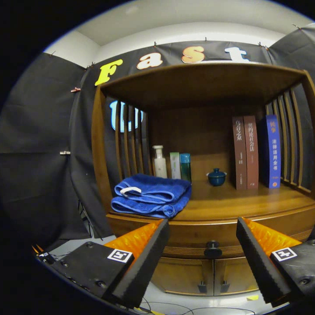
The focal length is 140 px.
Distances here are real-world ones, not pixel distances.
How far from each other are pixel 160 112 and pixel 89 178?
973 mm

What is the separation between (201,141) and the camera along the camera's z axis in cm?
58.4

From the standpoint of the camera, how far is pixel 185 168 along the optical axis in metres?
0.504

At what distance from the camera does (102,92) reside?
342 millimetres

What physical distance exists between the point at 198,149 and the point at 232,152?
14.3 cm

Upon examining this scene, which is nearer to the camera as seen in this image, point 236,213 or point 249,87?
point 236,213

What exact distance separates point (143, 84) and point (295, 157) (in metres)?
0.512

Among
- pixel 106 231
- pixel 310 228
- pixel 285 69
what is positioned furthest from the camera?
pixel 106 231

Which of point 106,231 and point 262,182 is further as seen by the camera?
point 106,231

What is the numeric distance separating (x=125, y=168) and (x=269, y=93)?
1.904ft

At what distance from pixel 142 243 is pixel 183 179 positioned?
0.435 metres

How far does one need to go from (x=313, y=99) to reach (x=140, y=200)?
498 mm

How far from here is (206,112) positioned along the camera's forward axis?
567 mm

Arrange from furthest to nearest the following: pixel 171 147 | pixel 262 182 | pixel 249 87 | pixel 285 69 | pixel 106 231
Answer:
1. pixel 106 231
2. pixel 171 147
3. pixel 262 182
4. pixel 249 87
5. pixel 285 69

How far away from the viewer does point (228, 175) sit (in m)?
0.548

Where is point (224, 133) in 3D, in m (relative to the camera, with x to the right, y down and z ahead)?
(0.275, -0.117, 0.544)

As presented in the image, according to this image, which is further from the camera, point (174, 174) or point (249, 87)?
point (174, 174)

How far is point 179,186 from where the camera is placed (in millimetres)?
349

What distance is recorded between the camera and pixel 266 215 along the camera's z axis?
0.661ft

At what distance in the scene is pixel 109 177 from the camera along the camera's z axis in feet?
3.824

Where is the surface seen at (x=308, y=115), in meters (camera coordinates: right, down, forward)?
(0.960, -0.363, 0.510)

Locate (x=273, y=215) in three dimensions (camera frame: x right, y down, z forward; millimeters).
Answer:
(219, 136, 192)

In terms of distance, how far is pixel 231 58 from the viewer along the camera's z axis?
33.25 inches
